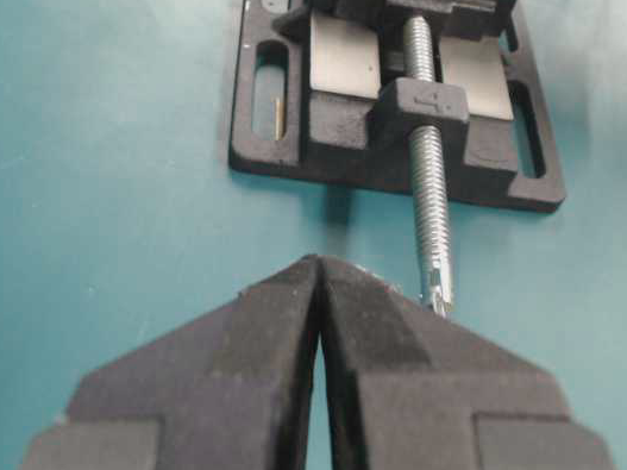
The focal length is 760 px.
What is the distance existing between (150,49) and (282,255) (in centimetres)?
13.6

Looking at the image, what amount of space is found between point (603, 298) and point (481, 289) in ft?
0.201

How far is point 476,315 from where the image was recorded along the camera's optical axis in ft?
1.089

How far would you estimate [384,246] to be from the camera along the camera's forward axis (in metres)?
0.344

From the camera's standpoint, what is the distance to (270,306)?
0.111m

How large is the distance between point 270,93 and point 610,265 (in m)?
0.187

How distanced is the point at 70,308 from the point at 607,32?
37.3 cm

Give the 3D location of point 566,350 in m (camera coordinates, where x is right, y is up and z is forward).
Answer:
(0.110, -0.050, 0.331)

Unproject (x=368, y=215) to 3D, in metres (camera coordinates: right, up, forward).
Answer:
(0.025, 0.009, 0.352)

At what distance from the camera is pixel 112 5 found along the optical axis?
0.397 metres

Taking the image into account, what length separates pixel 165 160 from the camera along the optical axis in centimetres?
34.4

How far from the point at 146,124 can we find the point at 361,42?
0.114 metres

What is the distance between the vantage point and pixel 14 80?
1.155ft

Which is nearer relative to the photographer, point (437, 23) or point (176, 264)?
point (176, 264)

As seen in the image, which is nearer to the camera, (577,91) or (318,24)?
(318,24)

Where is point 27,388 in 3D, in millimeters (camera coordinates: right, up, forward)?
(-103, -55, 269)

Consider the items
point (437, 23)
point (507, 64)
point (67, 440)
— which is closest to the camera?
point (67, 440)

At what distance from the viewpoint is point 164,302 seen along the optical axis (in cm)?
30.2

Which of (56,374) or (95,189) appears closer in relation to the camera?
(56,374)

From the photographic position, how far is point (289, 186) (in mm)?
352

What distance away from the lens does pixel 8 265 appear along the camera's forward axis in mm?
296

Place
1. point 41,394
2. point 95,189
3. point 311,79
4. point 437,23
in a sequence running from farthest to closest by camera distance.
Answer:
point 437,23 → point 311,79 → point 95,189 → point 41,394

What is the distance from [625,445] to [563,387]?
0.108 feet
